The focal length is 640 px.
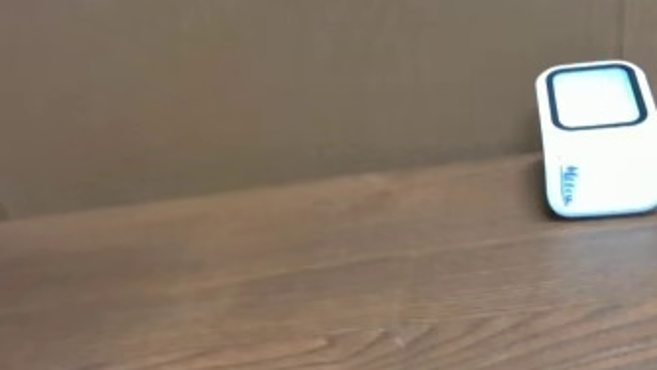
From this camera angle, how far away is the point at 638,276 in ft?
1.274

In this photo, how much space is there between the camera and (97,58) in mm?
663

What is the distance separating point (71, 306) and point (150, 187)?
219mm

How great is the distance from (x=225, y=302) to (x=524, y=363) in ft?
0.737

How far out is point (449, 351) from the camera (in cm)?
36.7

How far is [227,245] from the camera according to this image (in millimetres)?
556

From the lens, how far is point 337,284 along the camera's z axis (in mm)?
462

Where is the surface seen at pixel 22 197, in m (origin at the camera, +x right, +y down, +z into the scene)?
(-0.324, 0.017, 0.755)

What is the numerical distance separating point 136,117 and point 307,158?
6.80 inches

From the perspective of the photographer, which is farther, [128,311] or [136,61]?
[136,61]

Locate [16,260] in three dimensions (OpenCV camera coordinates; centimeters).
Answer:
(-27.1, 6.9, 61.4)

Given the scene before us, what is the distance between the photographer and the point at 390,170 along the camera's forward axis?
2.149 feet

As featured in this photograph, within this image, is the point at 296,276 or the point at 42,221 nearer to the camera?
the point at 296,276

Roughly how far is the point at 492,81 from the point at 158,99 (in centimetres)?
32.5

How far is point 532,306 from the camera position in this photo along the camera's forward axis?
1.267 feet

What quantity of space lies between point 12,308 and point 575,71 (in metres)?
0.485

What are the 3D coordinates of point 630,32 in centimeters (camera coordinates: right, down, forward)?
(27.1, -13.9, 55.1)

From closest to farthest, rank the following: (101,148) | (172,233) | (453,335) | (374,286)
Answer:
(453,335) → (374,286) → (172,233) → (101,148)

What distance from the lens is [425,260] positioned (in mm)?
464

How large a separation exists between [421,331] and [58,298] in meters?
0.303

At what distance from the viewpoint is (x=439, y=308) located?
1.334 ft

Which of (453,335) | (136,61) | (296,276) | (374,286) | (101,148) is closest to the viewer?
(453,335)

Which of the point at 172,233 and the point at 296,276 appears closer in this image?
the point at 296,276
